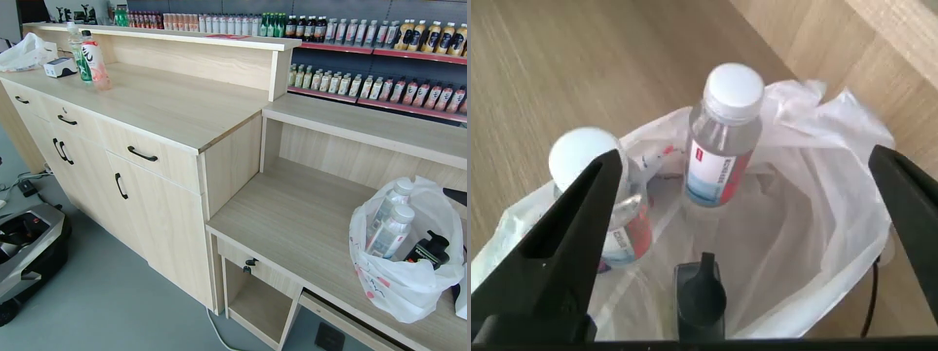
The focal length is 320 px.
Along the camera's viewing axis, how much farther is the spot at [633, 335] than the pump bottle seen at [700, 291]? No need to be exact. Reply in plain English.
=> Along the viewing axis, the spot at [633, 335] lies beyond the pump bottle seen at [700, 291] by 10 centimeters.
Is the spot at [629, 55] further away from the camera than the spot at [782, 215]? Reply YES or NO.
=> YES
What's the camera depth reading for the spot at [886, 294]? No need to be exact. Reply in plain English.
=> From where the picture was taken, the spot at [886, 294] is about 34 centimeters away.
